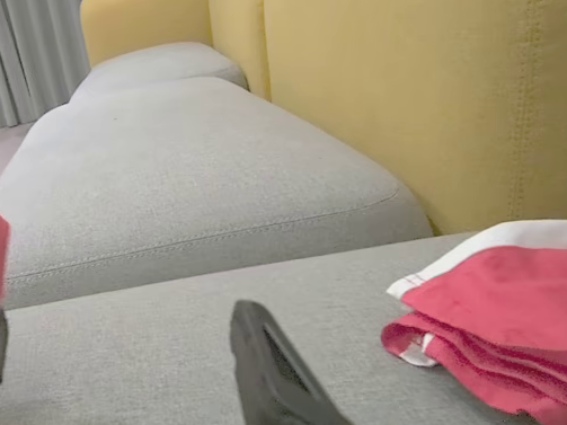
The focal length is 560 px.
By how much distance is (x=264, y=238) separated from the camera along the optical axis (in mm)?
608

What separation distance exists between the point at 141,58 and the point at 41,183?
5.472 ft

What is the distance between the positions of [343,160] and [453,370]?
481 mm

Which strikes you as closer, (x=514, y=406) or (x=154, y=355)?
(x=514, y=406)

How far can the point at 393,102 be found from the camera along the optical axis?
2.560 feet

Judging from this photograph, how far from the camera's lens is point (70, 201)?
656 mm

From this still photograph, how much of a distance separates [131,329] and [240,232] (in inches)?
10.68

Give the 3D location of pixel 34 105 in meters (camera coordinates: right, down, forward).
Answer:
(-1.575, -0.720, 3.415)

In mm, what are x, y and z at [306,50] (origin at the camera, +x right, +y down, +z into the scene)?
(35, -315, 1188)

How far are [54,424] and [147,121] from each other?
807mm

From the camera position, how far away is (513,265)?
31.5 centimetres

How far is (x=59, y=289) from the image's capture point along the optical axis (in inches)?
21.84

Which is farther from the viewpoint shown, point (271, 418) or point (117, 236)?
point (117, 236)

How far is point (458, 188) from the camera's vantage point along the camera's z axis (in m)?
0.653

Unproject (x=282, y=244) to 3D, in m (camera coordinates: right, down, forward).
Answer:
(-0.002, 0.034, 0.612)

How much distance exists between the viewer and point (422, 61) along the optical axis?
695mm

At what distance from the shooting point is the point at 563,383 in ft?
0.760

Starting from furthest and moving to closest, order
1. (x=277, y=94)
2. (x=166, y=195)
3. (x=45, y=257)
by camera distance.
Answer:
(x=277, y=94) > (x=166, y=195) > (x=45, y=257)

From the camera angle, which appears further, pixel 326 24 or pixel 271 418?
pixel 326 24

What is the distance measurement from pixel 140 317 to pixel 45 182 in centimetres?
45.9

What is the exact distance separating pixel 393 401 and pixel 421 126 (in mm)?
485

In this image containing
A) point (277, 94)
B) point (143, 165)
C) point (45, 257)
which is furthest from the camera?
point (277, 94)

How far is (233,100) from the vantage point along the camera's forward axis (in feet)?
3.685
